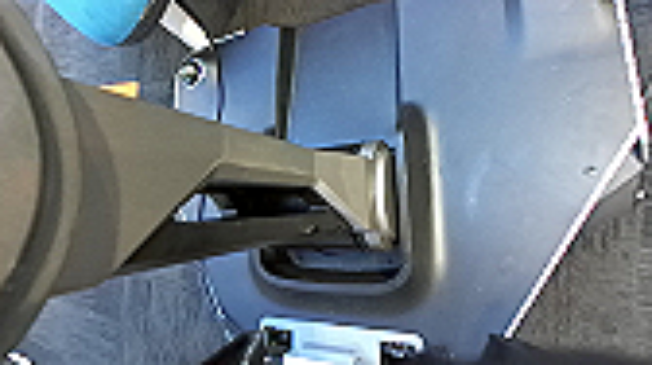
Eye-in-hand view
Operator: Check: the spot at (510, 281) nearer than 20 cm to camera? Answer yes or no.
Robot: no
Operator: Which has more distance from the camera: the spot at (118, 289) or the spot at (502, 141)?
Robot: the spot at (118, 289)
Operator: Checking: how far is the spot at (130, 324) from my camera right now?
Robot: Roughly 104.8 cm from the viewpoint.
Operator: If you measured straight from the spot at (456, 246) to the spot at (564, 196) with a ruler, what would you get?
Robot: roughly 11.9 cm
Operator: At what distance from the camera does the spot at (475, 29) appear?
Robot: Estimated at 41.0 cm.
